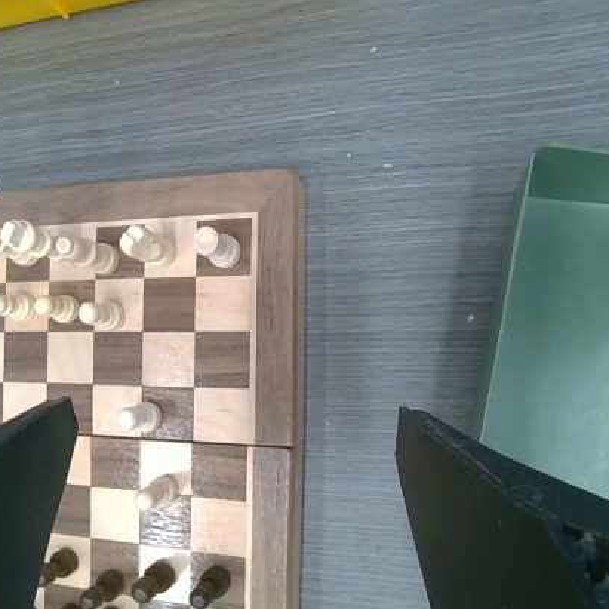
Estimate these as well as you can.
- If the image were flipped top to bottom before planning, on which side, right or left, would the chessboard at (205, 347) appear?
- left
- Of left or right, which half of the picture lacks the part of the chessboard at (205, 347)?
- right
